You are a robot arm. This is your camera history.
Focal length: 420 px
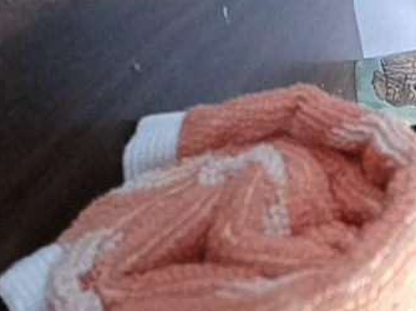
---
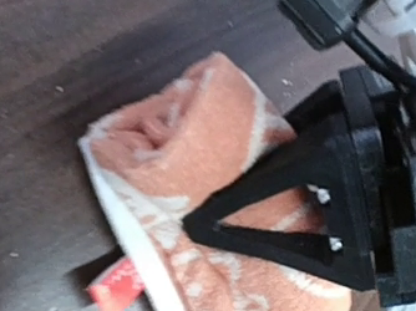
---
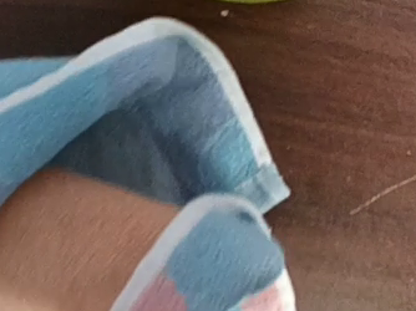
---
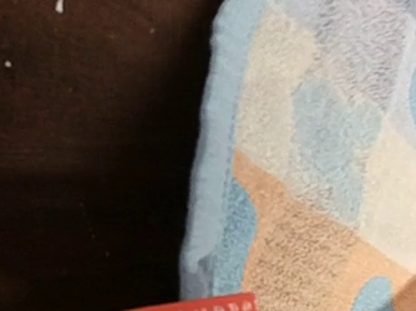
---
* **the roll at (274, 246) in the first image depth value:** 62 millimetres
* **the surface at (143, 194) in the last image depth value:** 121 millimetres
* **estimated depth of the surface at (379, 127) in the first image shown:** 73 millimetres
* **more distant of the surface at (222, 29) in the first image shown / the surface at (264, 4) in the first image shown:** the surface at (264, 4) in the first image shown
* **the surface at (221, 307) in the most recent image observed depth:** 83 millimetres
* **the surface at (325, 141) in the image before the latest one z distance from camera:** 172 millimetres
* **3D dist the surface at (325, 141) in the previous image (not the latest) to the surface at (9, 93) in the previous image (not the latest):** 123 millimetres
